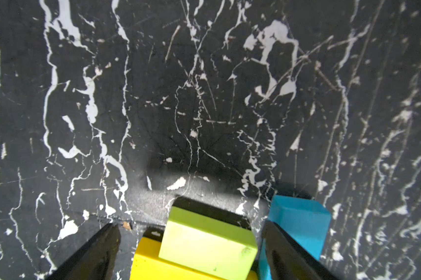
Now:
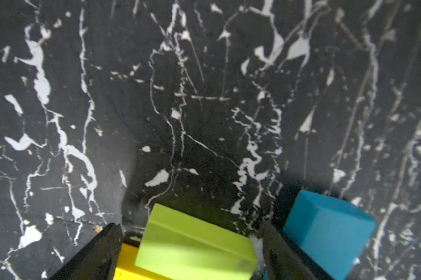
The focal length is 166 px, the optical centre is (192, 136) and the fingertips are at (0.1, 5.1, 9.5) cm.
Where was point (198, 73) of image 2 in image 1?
[212, 104]
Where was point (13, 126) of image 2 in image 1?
[65, 139]
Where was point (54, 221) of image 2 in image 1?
[89, 217]
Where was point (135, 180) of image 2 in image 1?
[158, 185]
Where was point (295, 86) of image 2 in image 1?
[286, 115]
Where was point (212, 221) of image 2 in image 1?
[221, 219]
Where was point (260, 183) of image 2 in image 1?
[259, 189]
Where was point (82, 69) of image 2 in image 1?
[124, 98]
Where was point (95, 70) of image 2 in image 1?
[133, 99]
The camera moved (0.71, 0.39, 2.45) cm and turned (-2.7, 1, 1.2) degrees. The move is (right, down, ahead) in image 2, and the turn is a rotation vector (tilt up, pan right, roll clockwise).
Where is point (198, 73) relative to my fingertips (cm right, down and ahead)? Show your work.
Same point in image 1: (212, 104)
Lens distortion: small
With the camera's turn undone = (212, 104) rotated by (2.7, -1, -1.2) degrees = (208, 95)
Shift in y = 95 − 73 = 22 px
Pixels from centre = 95 − 136 = -41 px
Depth = (focal length × move down − pixels from centre × move ahead) / shift = (166 × 0.39 − (-41) × 2.45) / 22 = (64.74 − (-100.45)) / 22 = 165.19 / 22 = 7.5 cm
Right of the camera ≈ 0.3 cm
Down from the camera ≈ -2.6 cm
From the fingertips = (right, down, depth) − fingertips = (0.3, -2.6, 7.5) − (0.1, 5.1, 9.5) = (0.2, -7.7, -2.0) cm
Would the fingertips close on that exact spot? no
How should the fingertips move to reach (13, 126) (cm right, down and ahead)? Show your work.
Same point in image 1: (65, 139)
Lens distortion: small
With the camera's turn undone = (65, 139) rotated by (2.7, -1, -1.2) degrees = (60, 134)
Shift in x = 60 − 13 = 47 px
Pixels from centre = 60 − 192 = -132 px
Depth = (focal length × move right − pixels from centre × move ahead) / shift = (166 × 0.71 − (-132) × 2.45) / 47 = (117.86 − (-323.4)) / 47 = 441.26 / 47 = 9.4 cm
Right of the camera = (x − centre x) × depth / focal length = (13 − 192) × 9.4 / 166 = -10.1 cm
Down from the camera = (y − centre y) × depth / focal length = (126 − 136) × 9.4 / 166 = -0.6 cm
From the fingertips = (right, down, depth) − fingertips = (-10.1, -0.6, 9.4) − (0.1, 5.1, 9.5) = (-10.2, -5.7, -0.1) cm
Would the fingertips close on that exact spot? no
